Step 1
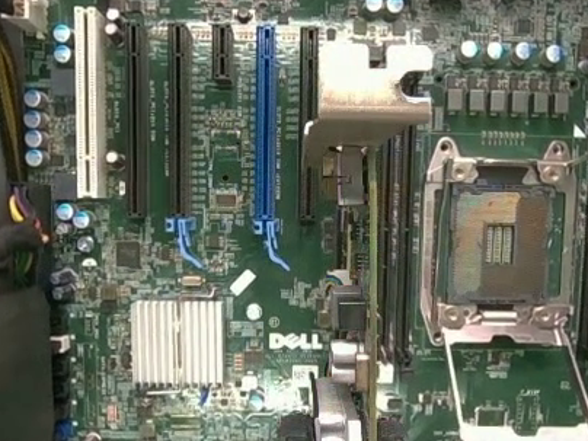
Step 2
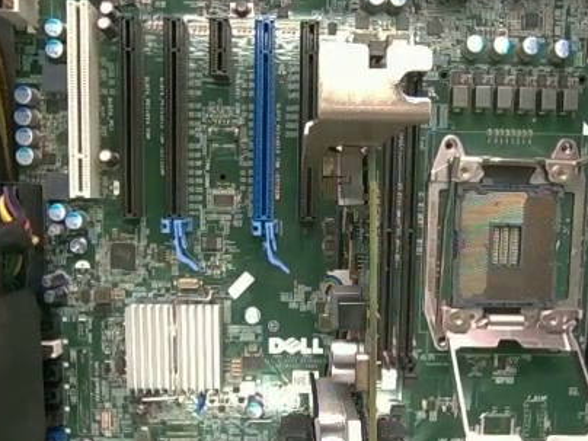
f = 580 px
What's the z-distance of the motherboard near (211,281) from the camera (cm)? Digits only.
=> 27.3
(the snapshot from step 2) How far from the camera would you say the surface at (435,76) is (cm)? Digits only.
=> 27.0
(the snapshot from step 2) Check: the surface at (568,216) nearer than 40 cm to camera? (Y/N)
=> Y
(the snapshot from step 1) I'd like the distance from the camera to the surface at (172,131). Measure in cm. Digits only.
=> 27.9
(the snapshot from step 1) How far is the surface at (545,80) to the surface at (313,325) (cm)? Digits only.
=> 16.5
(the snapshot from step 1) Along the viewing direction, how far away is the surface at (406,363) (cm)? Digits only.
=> 27.0
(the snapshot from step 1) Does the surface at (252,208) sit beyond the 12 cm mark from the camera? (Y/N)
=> Y
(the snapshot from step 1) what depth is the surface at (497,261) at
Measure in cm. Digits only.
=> 28.1
